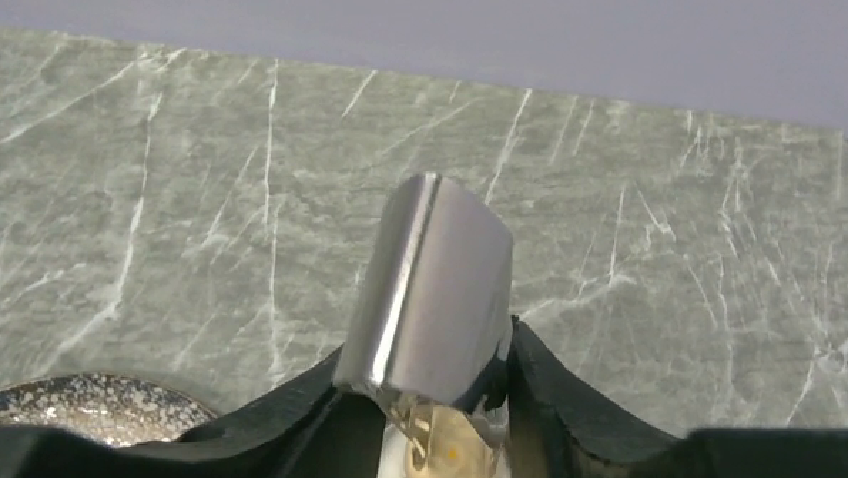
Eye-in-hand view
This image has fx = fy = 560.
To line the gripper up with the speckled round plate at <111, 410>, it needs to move 22.7 centimeters left.
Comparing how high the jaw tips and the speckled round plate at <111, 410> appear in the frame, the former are higher.
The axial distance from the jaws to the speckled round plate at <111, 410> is 7.6 centimeters.
